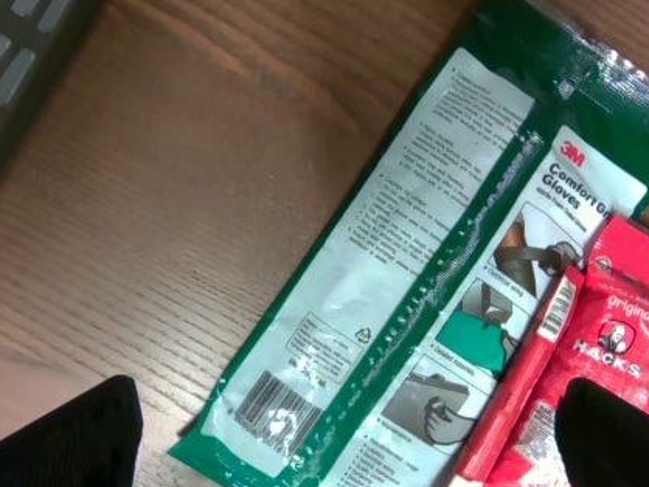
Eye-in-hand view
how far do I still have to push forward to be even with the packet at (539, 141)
18.5 centimeters.
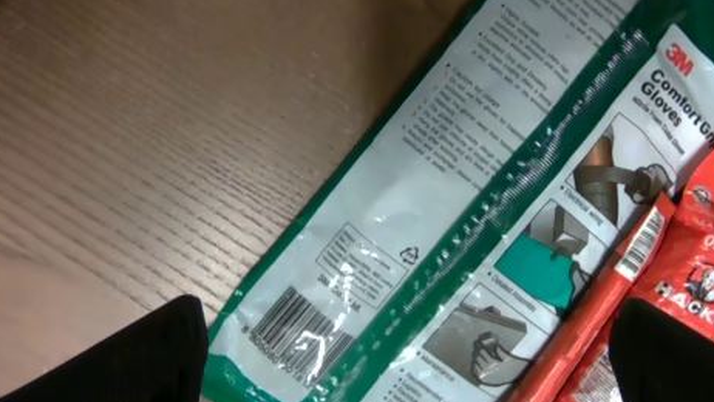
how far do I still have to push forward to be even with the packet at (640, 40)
14.3 centimeters.
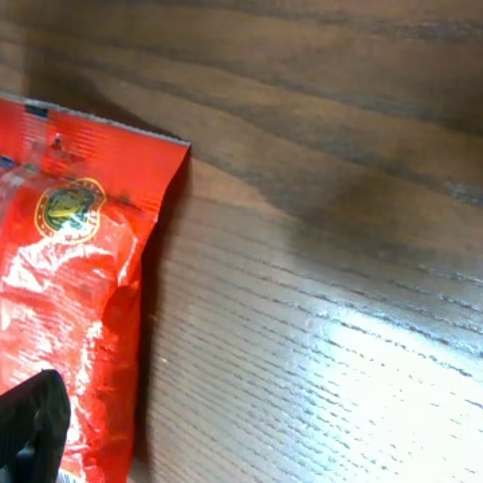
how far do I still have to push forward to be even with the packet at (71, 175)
8.8 centimeters.
